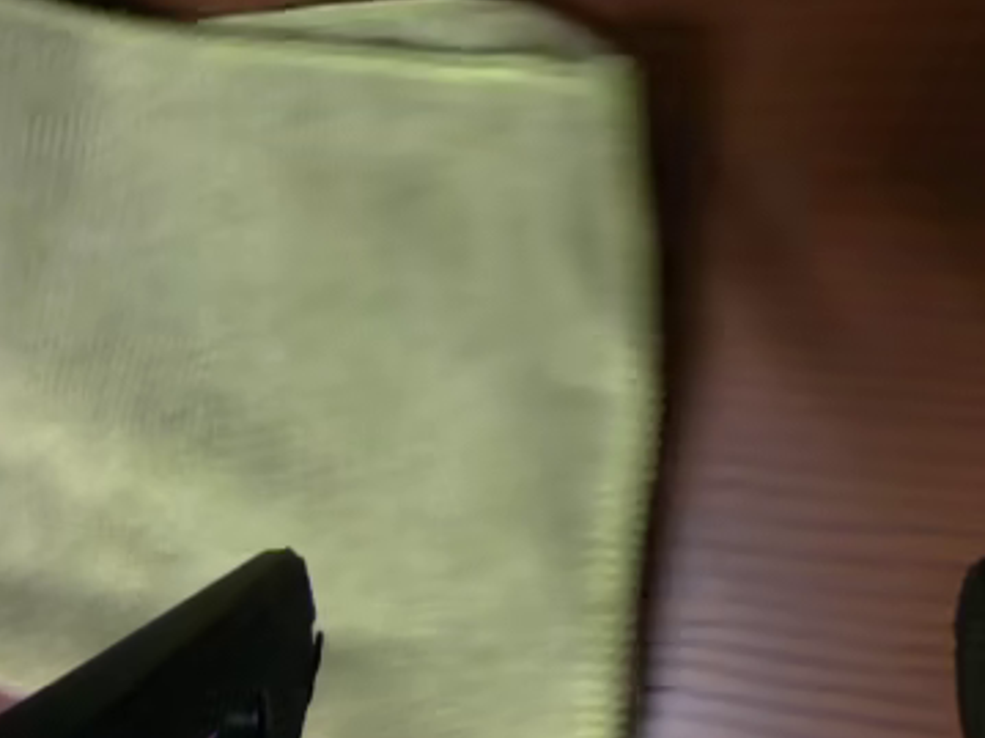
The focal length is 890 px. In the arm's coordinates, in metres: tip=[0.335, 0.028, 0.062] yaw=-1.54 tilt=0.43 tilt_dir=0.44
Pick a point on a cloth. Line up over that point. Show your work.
Cloth: at (207, 278)
Spot straight below the gripper: (701, 472)
Error right in the image ≈ -0.104 m
Error up in the image ≈ 0.035 m
Image right, in the arm's axes = (cos(yaw), sin(yaw)) = (cos(-1.54), sin(-1.54)) = (0.031, -1.000)
Image up, in the arm's axes = (-sin(yaw), cos(yaw)) = (1.000, 0.031)
Move = error right × image right + error up × image up = -0.104 × (0.031, -1.000) + 0.035 × (1.000, 0.031) = (0.032, 0.105) m
Target = tip + move = (0.335, 0.028) + (0.032, 0.105) = (0.367, 0.133) m
Length of the move = √(0.032² + 0.105²) = 0.110 m
Lined up before moving (within 0.02 m)? 0.110 ≥ 0.02, so no
